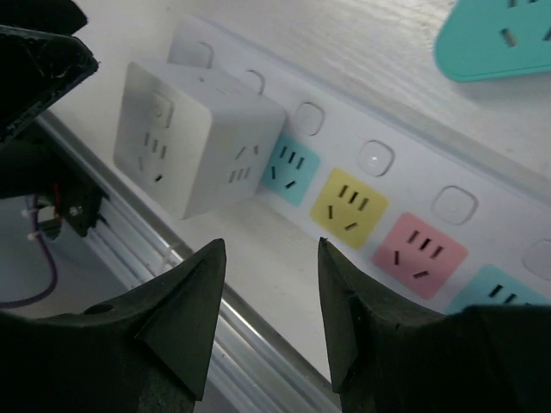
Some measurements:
Is it point 249,108 or point 359,89 that's farther from the camera?
point 359,89
How far is point 347,69 from me, looking through this camera? Give it in m.
0.192
Estimate how far from the lens point 124,27 is. Give it in m.
0.283
